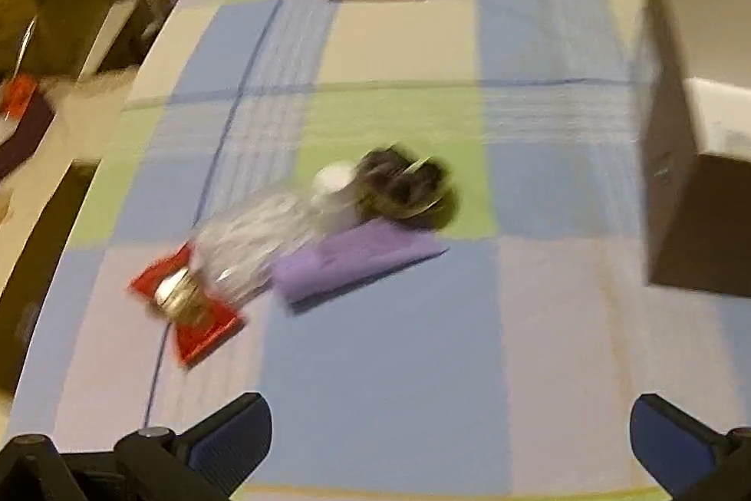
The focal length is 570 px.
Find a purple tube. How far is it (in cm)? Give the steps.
Location: (377, 247)
Edge pixels: (272, 283), (425, 230)
Apparent span = √((425 − 272)² + (283 − 230)²) = 162 px
Physical span ≈ 10.7 cm
Depth = focal length × physical span / apparent span = 570 × 10.7 / 162 = 37.6 cm
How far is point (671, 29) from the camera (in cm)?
33.7
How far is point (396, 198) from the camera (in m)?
0.363
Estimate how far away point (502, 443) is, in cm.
30.5
